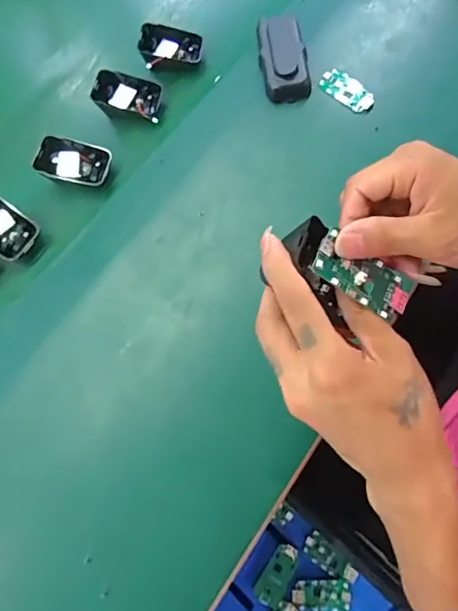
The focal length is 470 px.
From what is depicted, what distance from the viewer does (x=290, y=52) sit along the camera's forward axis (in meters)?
0.469

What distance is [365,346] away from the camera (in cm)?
27.1

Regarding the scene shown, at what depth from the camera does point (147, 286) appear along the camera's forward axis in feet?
1.527

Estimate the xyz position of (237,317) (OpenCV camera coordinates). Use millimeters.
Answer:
(12, 5, 454)

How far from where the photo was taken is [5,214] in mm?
491

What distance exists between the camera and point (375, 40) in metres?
0.484

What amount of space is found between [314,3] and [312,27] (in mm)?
42

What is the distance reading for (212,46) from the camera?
25.20 inches

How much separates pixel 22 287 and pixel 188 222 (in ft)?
0.566

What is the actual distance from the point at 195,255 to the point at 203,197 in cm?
6.3

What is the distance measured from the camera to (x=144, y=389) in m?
0.452

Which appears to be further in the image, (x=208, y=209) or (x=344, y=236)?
(x=208, y=209)

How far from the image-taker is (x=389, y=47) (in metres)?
0.480

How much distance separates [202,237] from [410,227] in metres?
0.247

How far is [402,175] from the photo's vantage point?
247 mm

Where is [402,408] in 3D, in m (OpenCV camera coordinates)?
(0.094, 0.051, 0.253)

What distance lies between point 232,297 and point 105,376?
13.2cm

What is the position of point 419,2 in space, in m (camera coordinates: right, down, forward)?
(0.231, -0.367, 0.490)

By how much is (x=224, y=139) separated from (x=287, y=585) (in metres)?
0.507
